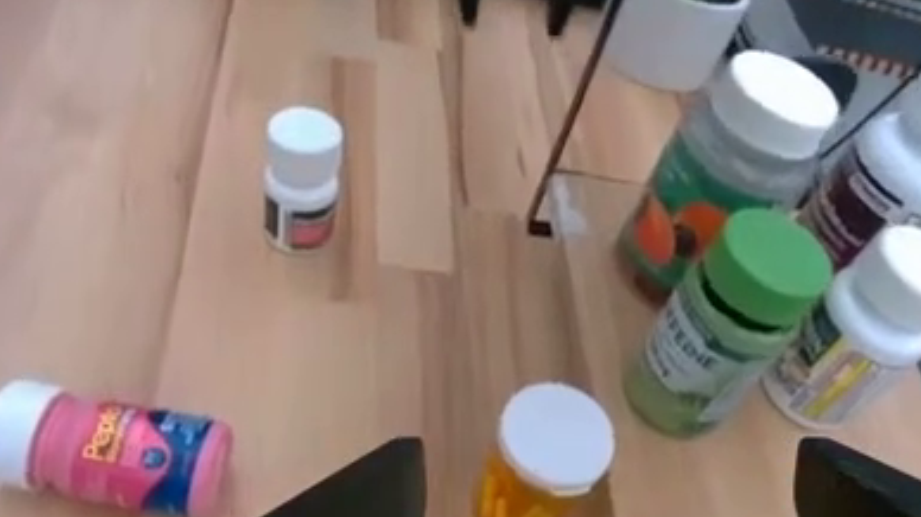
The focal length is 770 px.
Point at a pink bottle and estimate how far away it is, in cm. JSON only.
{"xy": [122, 456], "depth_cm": 26.8}
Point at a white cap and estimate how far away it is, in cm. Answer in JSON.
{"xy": [556, 423], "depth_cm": 29.5}
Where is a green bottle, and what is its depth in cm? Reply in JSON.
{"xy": [746, 295], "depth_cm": 27.1}
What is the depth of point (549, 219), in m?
0.412
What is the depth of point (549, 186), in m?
0.417
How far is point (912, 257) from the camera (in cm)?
30.7
